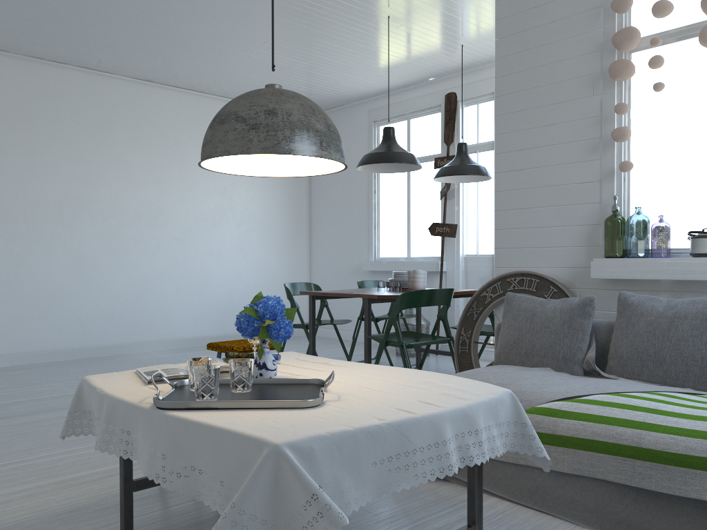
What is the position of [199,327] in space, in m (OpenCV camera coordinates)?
(-2.23, 0.75, 8.89)

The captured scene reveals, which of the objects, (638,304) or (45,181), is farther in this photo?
(45,181)

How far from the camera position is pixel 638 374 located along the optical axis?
134 inches

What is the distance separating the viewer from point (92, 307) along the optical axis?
25.7ft

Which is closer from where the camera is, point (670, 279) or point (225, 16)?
point (670, 279)

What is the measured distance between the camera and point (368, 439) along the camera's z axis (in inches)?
71.9

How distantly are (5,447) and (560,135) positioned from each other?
4.33 m

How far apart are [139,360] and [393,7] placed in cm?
503

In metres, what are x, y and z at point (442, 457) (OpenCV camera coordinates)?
(0.29, 0.59, 1.99)

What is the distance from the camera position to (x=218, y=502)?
5.99 feet

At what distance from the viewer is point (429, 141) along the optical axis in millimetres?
8401

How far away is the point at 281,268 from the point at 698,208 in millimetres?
6908

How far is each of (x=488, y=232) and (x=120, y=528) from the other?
19.5 ft

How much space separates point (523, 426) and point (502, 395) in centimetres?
15

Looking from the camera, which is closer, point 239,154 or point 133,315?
point 239,154

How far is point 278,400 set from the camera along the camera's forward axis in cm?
202

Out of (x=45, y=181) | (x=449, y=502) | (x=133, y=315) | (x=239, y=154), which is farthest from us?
(x=133, y=315)

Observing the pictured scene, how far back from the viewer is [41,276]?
7.42m

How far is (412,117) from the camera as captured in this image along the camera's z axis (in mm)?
8615

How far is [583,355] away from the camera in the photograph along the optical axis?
3633 millimetres

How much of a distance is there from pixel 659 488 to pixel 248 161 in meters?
2.23

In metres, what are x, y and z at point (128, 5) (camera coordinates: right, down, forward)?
(-2.15, -2.59, 5.85)

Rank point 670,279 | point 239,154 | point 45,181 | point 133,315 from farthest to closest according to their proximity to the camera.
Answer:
point 133,315, point 45,181, point 670,279, point 239,154
